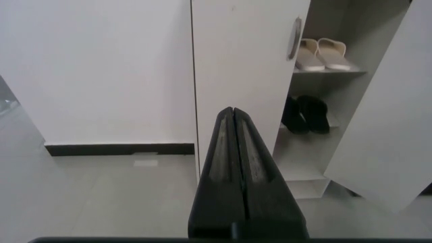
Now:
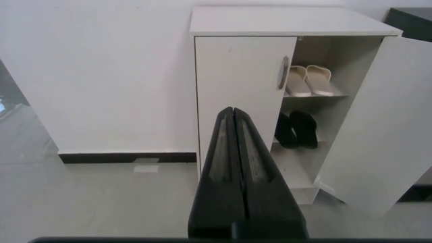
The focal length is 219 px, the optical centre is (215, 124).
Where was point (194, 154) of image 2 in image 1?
[192, 145]
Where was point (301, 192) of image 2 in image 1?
[308, 185]
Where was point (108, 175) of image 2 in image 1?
[99, 168]
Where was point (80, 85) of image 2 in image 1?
[66, 66]
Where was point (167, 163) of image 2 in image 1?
[162, 155]
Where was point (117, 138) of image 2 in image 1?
[109, 127]
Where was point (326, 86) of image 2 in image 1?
[341, 60]
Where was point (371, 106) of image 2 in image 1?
[394, 81]
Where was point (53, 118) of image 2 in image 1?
[38, 105]
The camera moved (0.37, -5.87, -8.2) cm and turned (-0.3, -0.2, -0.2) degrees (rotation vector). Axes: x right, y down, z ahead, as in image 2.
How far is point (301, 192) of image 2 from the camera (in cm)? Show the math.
Same point in image 1: (308, 185)
Lens distortion: small
With the camera's turn undone = (308, 185) rotated by (0.3, 0.2, 0.2) degrees = (309, 184)
Parallax in x = 309 - 301 = 8 px, too small to triangulate
Depth by eye: about 97.3 cm
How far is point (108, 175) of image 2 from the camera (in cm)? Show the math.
Same point in image 1: (99, 168)
Lens distortion: small
With the camera's turn undone = (99, 168) rotated by (0.3, 0.2, 0.2) degrees = (100, 166)
Parallax in y = 166 - 175 = -9 px, too small to triangulate
Depth by eye: about 106.7 cm
